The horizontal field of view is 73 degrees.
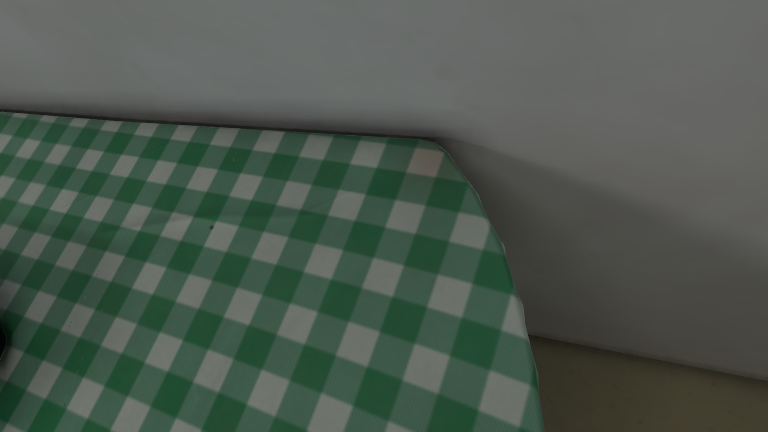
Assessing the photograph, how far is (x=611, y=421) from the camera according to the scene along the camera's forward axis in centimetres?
101.7

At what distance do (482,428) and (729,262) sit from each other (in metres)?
0.408

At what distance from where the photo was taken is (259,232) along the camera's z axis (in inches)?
20.09

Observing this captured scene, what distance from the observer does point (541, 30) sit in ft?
1.196

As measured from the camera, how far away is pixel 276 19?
0.427 meters

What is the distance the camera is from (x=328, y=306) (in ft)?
1.489

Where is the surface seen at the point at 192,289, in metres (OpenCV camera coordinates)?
(-0.186, 0.071, 0.502)

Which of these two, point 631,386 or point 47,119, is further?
point 631,386

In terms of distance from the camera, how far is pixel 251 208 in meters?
0.527

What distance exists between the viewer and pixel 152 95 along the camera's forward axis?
23.71 inches

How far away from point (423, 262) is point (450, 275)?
0.027 m

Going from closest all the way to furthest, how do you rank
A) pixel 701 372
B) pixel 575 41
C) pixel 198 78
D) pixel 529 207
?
pixel 575 41
pixel 198 78
pixel 529 207
pixel 701 372

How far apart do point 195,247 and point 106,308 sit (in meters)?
0.107

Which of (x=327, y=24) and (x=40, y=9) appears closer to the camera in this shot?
(x=327, y=24)

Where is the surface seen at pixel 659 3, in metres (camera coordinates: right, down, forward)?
(0.171, -0.132, 0.321)

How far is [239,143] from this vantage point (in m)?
0.573

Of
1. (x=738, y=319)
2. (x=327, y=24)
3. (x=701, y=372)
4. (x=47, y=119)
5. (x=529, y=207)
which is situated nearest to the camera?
(x=327, y=24)

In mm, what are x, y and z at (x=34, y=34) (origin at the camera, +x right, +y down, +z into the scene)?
(-371, -193, 549)

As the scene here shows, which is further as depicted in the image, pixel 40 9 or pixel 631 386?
pixel 631 386

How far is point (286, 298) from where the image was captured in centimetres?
46.9

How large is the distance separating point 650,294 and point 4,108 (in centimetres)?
97.8

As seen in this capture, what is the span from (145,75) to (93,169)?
0.466 ft

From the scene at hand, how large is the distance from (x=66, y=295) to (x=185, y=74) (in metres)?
0.263
